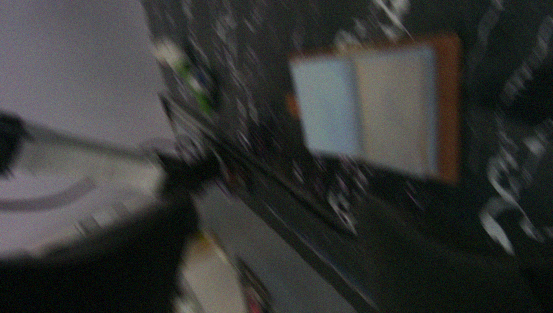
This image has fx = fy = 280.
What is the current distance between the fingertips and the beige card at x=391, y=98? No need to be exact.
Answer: around 12 cm
